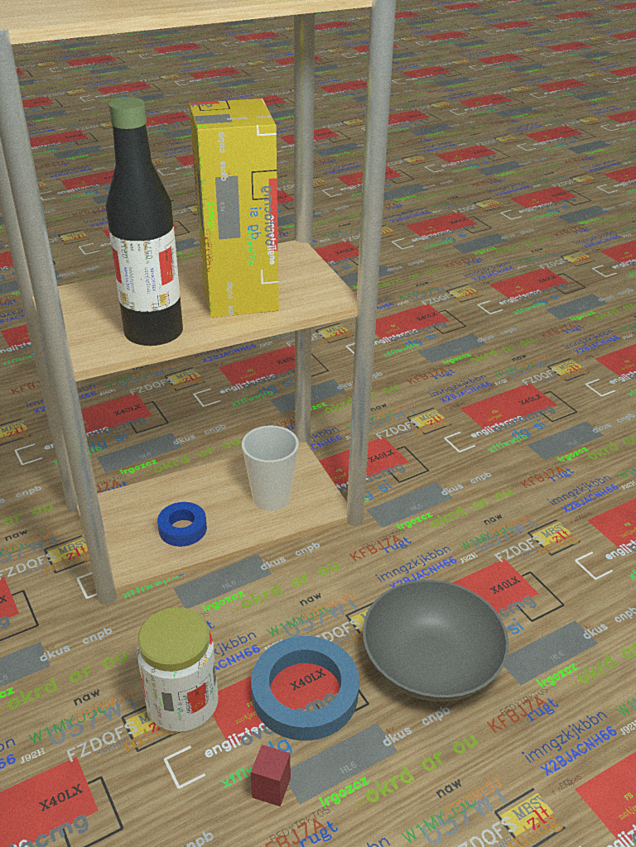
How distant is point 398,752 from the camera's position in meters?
0.90

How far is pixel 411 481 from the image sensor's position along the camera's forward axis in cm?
121.9

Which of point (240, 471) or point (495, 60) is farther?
point (495, 60)

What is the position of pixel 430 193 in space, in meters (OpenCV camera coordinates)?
(0.243, -0.500, 1.946)

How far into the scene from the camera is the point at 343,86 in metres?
2.49

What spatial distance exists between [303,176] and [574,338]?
0.67m

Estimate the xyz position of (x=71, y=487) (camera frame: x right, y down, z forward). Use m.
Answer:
(-0.313, 0.081, 1.139)

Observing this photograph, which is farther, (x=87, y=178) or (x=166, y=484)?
(x=87, y=178)

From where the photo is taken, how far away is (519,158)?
2104mm

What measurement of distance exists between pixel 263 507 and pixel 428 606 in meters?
0.26

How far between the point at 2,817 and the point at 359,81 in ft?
7.16

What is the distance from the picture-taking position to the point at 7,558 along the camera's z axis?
109.9cm

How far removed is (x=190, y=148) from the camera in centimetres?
212.4

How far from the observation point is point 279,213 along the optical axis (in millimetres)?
1857

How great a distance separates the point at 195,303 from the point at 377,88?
0.29 m

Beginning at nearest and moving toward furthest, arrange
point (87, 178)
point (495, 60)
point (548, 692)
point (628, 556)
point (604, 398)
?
1. point (548, 692)
2. point (628, 556)
3. point (604, 398)
4. point (87, 178)
5. point (495, 60)

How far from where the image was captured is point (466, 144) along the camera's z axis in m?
2.17
